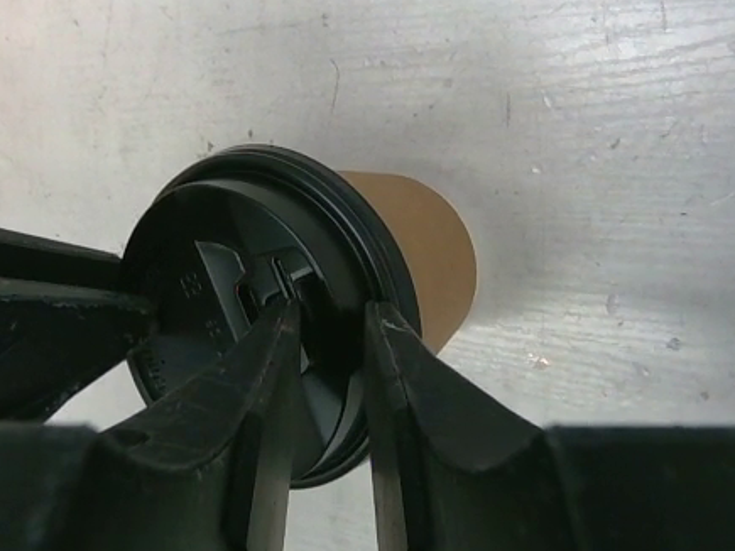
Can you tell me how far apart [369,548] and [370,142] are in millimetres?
170

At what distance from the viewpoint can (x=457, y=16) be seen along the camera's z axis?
22.1 cm

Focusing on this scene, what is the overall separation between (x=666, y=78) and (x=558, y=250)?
6.2cm

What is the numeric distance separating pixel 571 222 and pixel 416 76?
0.07m

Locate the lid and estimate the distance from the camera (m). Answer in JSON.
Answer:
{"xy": [203, 296], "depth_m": 0.165}

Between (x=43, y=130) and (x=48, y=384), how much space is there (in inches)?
9.11

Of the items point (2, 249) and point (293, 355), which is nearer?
point (293, 355)

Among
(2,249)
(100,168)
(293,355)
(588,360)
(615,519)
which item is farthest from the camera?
(100,168)

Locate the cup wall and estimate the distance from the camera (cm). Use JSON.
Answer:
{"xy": [426, 244], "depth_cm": 20.0}

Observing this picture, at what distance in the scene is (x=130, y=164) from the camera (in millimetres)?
313

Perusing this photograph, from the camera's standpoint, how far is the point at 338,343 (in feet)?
0.49

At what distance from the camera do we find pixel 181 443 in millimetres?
73

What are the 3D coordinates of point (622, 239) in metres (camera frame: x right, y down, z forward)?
(0.080, -0.012, 0.211)

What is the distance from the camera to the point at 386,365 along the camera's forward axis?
106 mm

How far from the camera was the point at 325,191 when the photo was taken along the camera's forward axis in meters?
0.15

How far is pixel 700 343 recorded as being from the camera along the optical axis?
0.21m

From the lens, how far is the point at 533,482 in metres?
0.04

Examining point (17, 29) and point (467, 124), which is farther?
point (17, 29)

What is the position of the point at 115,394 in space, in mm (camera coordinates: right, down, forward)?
(-134, 63, 354)
